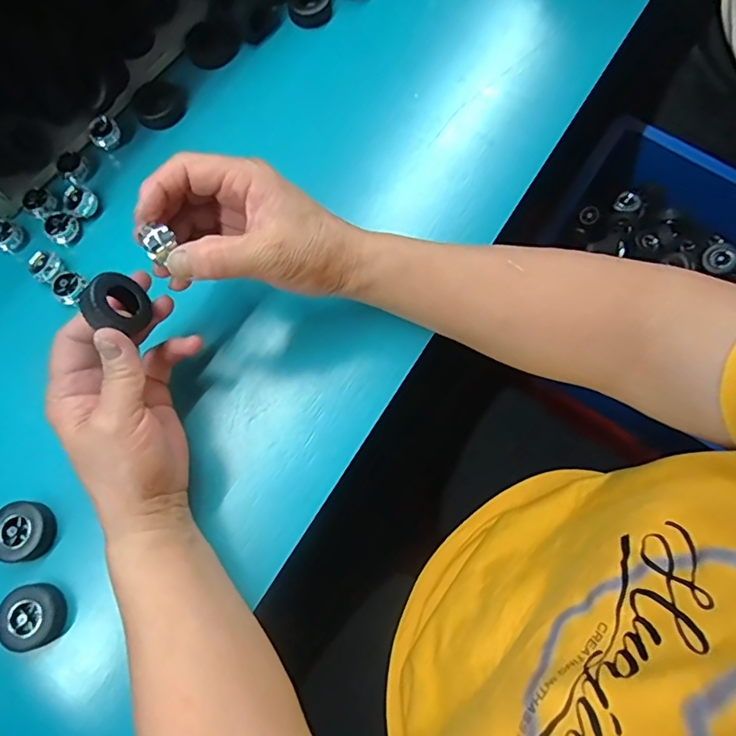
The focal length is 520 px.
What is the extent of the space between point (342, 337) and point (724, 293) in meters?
0.275

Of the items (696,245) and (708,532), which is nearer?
(708,532)

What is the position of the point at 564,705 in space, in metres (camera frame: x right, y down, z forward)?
(0.087, 0.151, 0.237)

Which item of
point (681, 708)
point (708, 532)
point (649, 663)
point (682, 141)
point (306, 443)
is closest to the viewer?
point (681, 708)

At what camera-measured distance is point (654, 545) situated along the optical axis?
0.887 ft

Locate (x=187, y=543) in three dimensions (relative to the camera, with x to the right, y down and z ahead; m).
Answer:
(-0.104, 0.100, 0.287)

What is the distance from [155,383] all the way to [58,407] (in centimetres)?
6.0

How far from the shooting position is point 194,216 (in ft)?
1.026

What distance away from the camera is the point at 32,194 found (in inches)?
15.39

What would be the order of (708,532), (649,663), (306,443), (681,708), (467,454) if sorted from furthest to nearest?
(467,454) > (306,443) > (708,532) > (649,663) > (681,708)

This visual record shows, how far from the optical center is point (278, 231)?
28.3 centimetres

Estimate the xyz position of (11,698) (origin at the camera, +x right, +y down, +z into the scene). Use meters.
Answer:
(-0.253, 0.234, 0.346)

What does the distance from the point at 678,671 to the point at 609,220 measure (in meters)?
0.560

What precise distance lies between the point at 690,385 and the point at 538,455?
0.798 ft

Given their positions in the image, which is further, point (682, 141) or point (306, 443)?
point (682, 141)

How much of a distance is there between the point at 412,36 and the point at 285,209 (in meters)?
0.330

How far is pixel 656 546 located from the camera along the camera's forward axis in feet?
0.883

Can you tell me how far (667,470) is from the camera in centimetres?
33.1

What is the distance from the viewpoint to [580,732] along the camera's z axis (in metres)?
0.224

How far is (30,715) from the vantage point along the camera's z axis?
0.355 m

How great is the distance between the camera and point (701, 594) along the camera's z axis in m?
0.237

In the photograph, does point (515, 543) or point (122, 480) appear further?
point (515, 543)

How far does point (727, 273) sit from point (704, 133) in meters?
0.168
